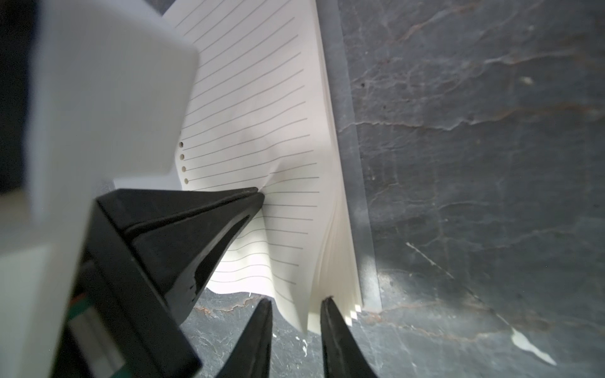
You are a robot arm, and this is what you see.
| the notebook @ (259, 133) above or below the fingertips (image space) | Above |
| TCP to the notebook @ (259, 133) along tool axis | 0.073 meters |
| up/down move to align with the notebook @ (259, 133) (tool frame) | Up 0.057 meters |
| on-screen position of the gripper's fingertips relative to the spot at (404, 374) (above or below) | Above |
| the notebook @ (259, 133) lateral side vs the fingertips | Left |
